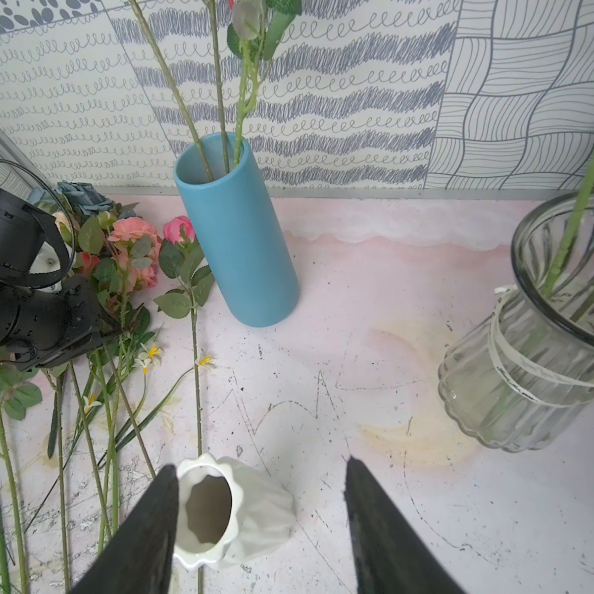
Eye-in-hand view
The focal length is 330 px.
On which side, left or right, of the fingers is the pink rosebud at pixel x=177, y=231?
Looks like left.
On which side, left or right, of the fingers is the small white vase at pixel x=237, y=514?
Looks like left.
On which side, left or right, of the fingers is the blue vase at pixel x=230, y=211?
Looks like left.
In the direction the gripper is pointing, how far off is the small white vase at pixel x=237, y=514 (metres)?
Estimated 0.045 m.
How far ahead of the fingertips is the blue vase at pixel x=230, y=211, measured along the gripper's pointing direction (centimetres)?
I'd say 22.3 cm.
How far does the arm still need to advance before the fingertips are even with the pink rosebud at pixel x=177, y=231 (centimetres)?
About 42.3 cm along the axis.
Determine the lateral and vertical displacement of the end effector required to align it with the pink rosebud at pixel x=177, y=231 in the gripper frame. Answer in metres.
It's 0.124 m left and 0.062 m down.
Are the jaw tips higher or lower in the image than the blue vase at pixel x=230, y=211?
In the image, the jaw tips appear lower than the blue vase at pixel x=230, y=211.
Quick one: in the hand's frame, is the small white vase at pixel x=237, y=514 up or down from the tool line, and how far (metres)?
It's 0.090 m down.
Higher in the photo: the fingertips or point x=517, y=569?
In the photo, the fingertips appear higher than point x=517, y=569.
